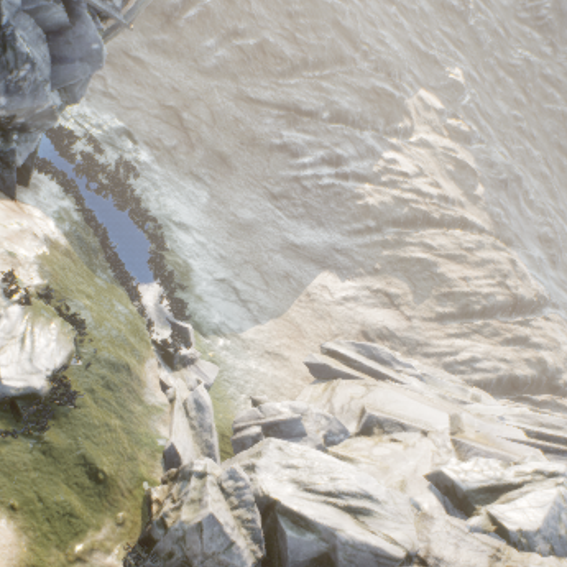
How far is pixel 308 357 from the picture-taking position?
94.4 feet

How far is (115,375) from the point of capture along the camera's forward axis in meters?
16.3

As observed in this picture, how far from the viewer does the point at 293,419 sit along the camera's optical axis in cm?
2140

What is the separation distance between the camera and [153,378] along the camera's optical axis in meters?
18.7

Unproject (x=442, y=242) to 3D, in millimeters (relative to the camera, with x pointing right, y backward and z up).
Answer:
(13458, -45470, 3233)

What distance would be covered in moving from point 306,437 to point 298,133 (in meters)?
27.2

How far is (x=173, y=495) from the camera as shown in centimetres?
1415

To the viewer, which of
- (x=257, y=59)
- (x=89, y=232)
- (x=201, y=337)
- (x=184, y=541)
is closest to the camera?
(x=184, y=541)

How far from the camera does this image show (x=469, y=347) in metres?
37.4

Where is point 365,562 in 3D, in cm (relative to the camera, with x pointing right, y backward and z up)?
(243, -1481, -831)

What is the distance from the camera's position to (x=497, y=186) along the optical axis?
63303mm

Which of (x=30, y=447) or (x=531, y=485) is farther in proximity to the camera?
(x=531, y=485)

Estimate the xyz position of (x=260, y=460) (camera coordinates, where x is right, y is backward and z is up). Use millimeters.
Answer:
(-778, -17065, -5998)

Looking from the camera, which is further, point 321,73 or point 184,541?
point 321,73

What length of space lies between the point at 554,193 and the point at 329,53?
47161mm

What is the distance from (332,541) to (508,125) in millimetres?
78670

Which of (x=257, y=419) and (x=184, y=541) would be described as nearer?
(x=184, y=541)

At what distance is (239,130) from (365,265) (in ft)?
43.1

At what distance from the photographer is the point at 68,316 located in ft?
51.6

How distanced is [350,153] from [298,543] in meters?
35.6

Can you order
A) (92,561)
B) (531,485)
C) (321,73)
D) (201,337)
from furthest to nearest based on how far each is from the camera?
(321,73)
(201,337)
(531,485)
(92,561)

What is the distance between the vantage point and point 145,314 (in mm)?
21787

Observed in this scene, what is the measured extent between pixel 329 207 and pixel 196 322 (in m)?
18.8
